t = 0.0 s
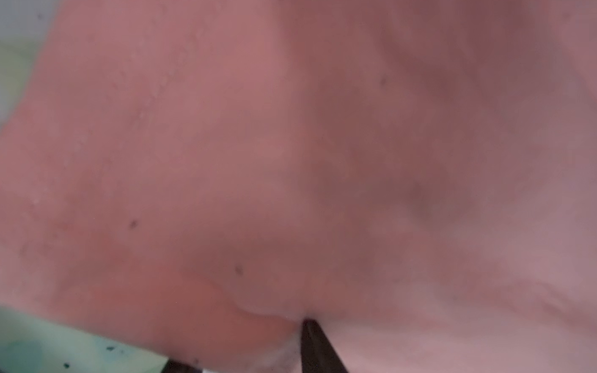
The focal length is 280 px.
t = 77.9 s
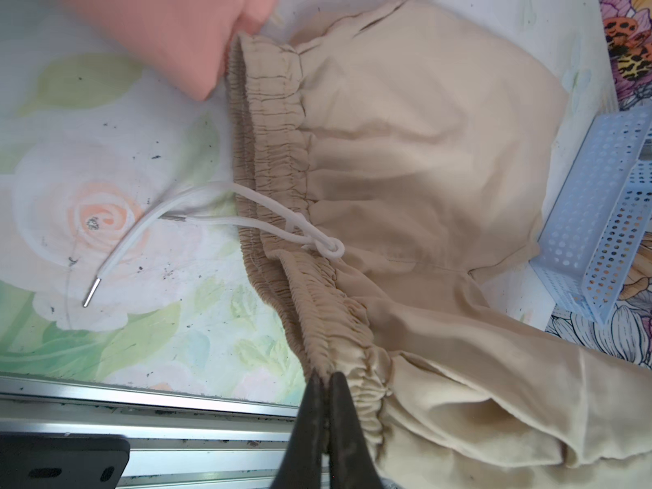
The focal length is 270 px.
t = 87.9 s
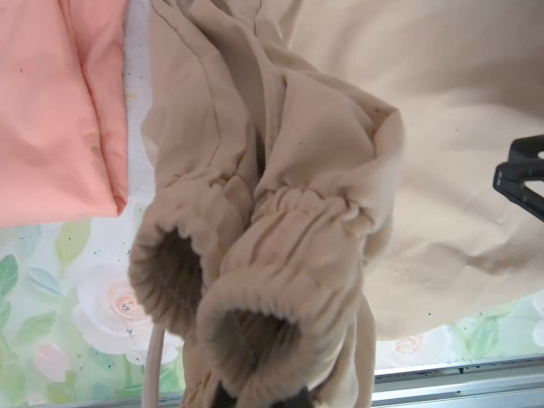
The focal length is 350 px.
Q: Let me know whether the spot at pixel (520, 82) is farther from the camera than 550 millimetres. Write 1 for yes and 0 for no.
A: 0
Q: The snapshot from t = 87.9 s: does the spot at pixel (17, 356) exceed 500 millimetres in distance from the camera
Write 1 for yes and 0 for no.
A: 0
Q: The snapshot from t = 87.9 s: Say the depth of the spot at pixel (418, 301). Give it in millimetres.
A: 316
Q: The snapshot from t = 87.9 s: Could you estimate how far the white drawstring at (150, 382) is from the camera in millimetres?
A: 204
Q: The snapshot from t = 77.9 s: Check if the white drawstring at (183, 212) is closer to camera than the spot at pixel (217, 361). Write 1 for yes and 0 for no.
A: 1
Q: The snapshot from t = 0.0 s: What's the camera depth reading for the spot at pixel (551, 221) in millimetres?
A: 95
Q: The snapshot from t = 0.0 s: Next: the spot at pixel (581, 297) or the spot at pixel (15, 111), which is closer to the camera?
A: spot at pixel (15, 111)
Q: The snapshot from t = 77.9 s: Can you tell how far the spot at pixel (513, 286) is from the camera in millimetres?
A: 501
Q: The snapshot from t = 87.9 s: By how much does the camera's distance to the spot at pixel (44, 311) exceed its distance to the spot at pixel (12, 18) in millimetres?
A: 105
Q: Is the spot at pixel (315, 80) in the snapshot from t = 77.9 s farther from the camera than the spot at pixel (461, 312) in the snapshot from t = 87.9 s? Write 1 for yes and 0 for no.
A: 0
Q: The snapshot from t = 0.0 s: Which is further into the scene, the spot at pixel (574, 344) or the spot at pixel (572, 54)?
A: spot at pixel (574, 344)
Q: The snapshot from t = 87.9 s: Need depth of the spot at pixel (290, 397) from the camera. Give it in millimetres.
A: 76
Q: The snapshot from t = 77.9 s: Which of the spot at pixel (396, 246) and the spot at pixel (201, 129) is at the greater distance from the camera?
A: spot at pixel (396, 246)
